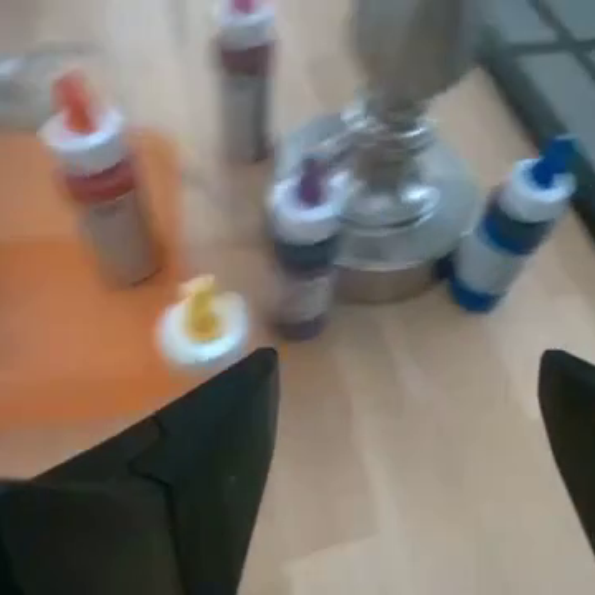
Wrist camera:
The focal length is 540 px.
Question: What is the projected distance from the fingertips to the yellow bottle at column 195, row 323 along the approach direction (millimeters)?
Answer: 66 millimeters

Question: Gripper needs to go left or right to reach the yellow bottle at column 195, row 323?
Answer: left

